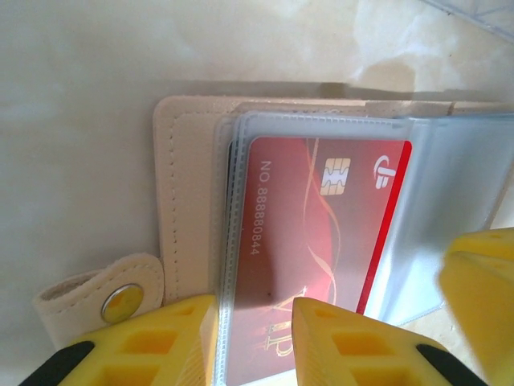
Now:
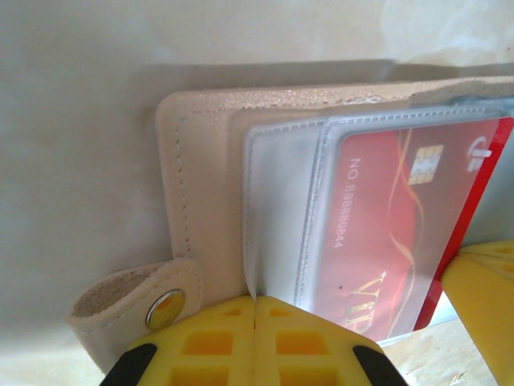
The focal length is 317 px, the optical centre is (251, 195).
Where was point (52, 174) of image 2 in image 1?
[87, 155]
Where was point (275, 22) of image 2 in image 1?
[272, 27]
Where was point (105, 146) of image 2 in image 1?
[134, 130]
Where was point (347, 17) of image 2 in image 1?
[327, 25]
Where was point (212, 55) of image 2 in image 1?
[224, 53]
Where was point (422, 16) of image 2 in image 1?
[384, 26]
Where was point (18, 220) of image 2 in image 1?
[54, 199]
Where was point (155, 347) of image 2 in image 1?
on the gripper
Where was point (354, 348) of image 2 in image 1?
on the gripper
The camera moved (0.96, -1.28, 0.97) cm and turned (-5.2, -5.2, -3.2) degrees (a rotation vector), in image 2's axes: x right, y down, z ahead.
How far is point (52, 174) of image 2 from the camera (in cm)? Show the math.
Same point in image 1: (87, 155)
Lens distortion: small
With the camera's turn undone = (87, 155) rotated by (5.2, 5.2, 3.2) degrees = (123, 119)
Disparity in x = 123 - 52 = 71 px
Pixels from centre = 123 - 251 = -128 px
Depth = (focal length · move right - pixels from centre · move ahead) / disparity = (317 · 0.96 - (-128) · 0.97) / 71 = (304.32 - (-124.16)) / 71 = 428.48 / 71 = 6.0 cm
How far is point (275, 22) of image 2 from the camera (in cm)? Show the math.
Same point in image 1: (272, 27)
Lens distortion: small
With the camera's turn undone = (272, 27) rotated by (5.2, 5.2, 3.2) degrees = (314, -12)
Disparity in x = 314 - 275 = 39 px
Pixels from centre = 314 - 251 = 63 px
Depth = (focal length · move right - pixels from centre · move ahead) / disparity = (317 · 0.96 - 63 · 0.97) / 39 = (304.32 - 61.11) / 39 = 243.21 / 39 = 6.2 cm
